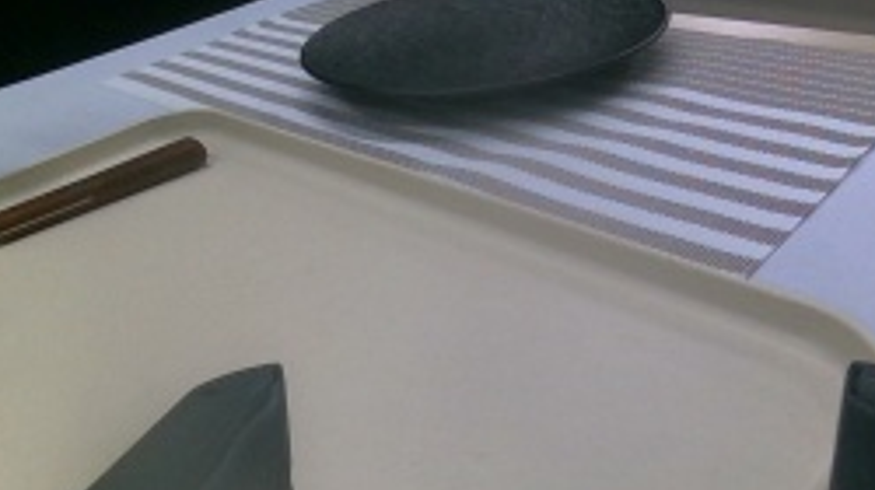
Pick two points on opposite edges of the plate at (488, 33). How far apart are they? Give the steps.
True size ≈ 20.0 cm
Edges: (306, 68), (665, 8)
Apparent size = √((665 - 306)² + (68 - 8)²) = 364 px
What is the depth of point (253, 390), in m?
0.09
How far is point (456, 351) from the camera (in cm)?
23.5
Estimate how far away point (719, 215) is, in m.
0.28
